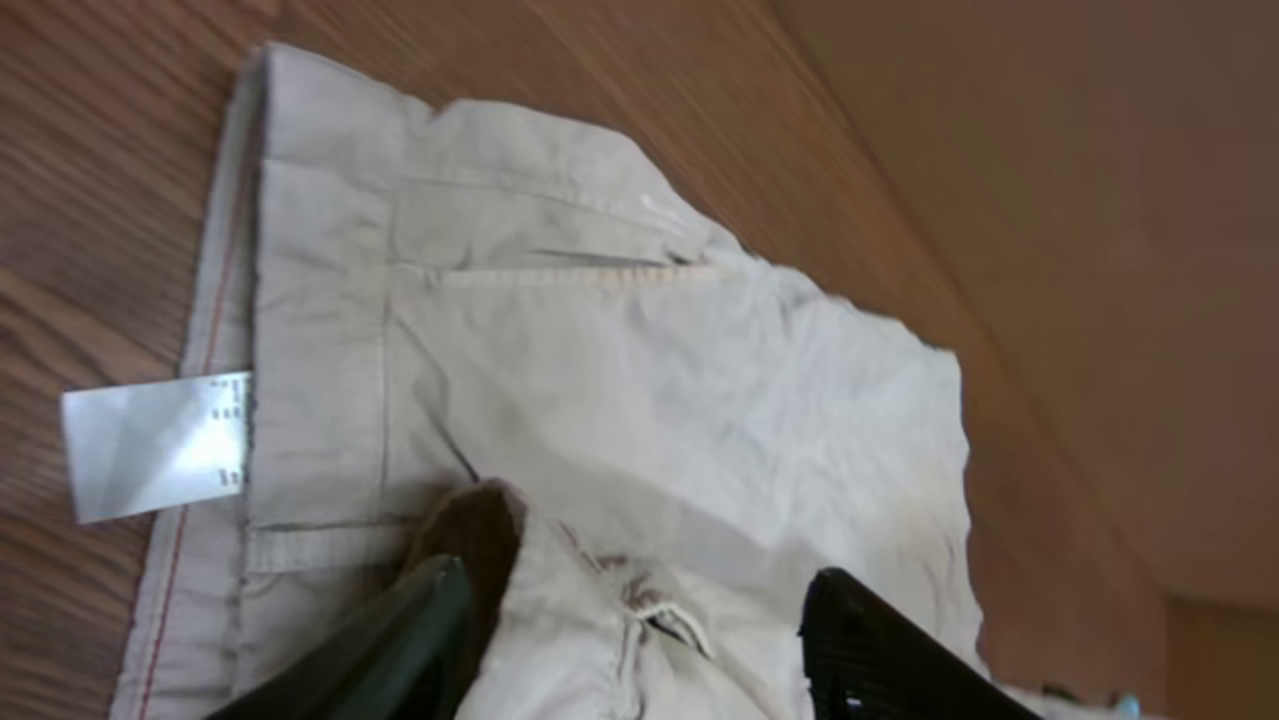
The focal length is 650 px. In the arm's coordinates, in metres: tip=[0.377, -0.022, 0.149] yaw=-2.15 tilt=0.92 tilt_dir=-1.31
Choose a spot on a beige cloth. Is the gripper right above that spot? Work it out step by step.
Beige cloth: pixel (526, 329)
Where the gripper would land: (322, 524)
Offset right in the image ≈ 0.069 m
Offset up in the image ≈ 0.075 m
Image right, in the arm's axes = (cos(yaw), sin(yaw)) = (cos(-2.15), sin(-2.15)) = (-0.547, -0.837)
Image up, in the arm's axes = (-sin(yaw), cos(yaw)) = (0.837, -0.547)
Move = offset right × image right + offset up × image up = 0.069 × (-0.547, -0.837) + 0.075 × (0.837, -0.547) = (0.025, -0.099) m
Goal = tip + move = (0.377, -0.022) + (0.025, -0.099) = (0.402, -0.121) m
Length of the move = √(0.025² + (-0.099)²) = 0.102 m
Lined up (within 0.02 m)? 0.102 ≥ 0.02, so no
